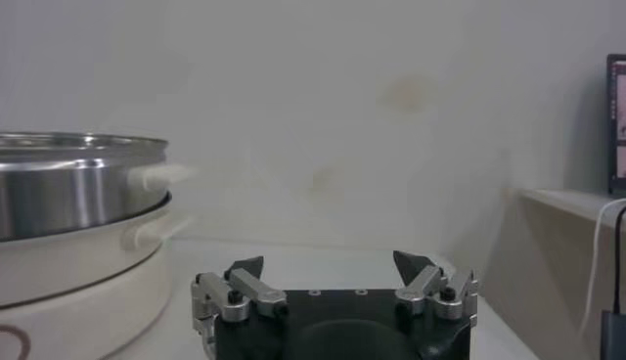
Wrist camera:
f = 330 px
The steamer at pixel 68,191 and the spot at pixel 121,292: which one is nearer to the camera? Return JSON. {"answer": "steamer at pixel 68,191"}
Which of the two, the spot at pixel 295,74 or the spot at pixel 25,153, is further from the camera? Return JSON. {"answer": "spot at pixel 295,74"}
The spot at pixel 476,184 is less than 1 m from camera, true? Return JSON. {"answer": true}
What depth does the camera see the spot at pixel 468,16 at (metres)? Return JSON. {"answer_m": 0.602}
